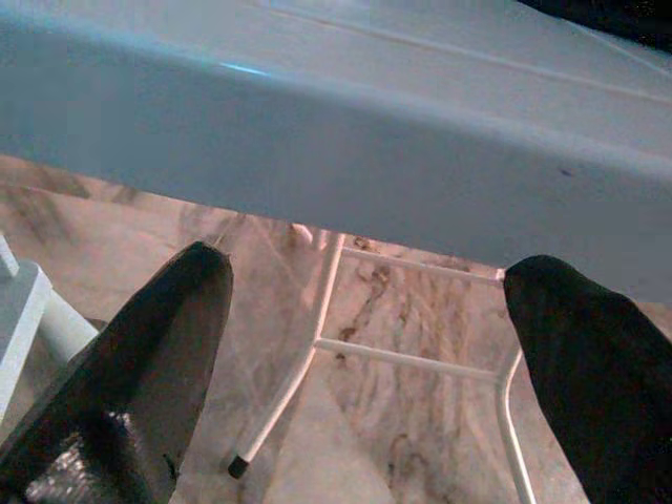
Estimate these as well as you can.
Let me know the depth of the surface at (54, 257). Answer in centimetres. 93.6
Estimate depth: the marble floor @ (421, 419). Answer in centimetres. 82.0
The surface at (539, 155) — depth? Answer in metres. 0.090
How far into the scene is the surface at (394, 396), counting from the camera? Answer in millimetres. 840
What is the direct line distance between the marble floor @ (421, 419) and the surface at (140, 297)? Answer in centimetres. 83.5
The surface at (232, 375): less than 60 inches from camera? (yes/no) Yes.
